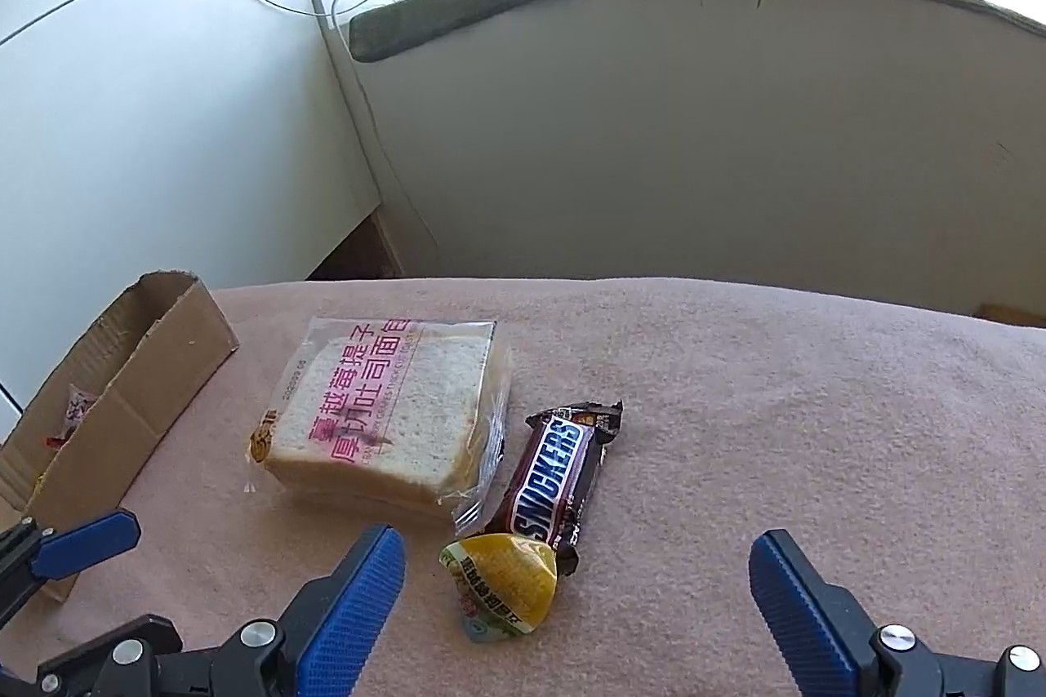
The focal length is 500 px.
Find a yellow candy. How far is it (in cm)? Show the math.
Position in the image: (504, 573)
Edge pixels: (468, 538), (550, 608)
Span in the image = √((550 − 468)² + (608 − 538)²) = 108 px
Physical span ≈ 3.6 cm
Depth = focal length × physical span / span in the image = 500 × 3.6 / 108 = 16.7 cm
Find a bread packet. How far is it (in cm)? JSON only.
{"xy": [381, 410], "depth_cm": 19.7}
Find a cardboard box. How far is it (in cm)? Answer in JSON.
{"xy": [150, 352], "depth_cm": 24.4}
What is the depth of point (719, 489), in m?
0.187
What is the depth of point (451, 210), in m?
0.707
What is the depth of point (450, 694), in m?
0.150
